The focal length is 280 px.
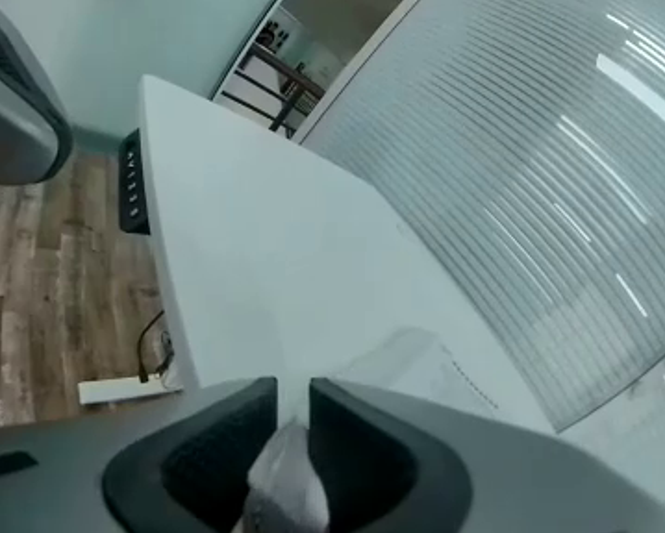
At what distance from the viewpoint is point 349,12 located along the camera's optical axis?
3.416 m

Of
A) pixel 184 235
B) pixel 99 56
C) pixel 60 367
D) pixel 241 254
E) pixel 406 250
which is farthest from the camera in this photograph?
pixel 99 56

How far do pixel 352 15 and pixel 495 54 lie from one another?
437.7 cm

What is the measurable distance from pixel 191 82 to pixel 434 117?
1314mm

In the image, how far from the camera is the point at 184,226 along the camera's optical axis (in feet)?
0.525

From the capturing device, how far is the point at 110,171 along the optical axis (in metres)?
1.270

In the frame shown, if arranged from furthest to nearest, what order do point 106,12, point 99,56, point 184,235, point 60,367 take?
point 99,56 → point 106,12 → point 60,367 → point 184,235

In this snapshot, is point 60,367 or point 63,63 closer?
point 60,367

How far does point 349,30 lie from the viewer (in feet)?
11.354

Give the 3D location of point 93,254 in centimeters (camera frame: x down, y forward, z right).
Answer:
(-3.7, 94.0, -102.0)

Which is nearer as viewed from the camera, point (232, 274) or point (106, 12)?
point (232, 274)

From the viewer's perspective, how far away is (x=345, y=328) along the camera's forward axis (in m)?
0.214

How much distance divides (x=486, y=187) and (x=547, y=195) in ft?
0.435

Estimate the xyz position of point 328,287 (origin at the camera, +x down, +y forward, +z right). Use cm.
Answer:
(1.8, 23.7, -0.3)

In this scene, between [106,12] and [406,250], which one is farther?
[106,12]

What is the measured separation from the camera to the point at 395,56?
0.707 metres

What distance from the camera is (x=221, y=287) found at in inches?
5.97

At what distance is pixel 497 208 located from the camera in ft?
1.890

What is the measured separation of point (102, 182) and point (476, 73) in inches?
69.05

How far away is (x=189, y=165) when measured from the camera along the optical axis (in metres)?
0.206

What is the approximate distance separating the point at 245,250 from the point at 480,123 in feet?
2.189

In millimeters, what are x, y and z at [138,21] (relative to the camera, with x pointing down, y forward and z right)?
(-1188, 849, -899)

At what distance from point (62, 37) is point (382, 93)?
59.77 inches
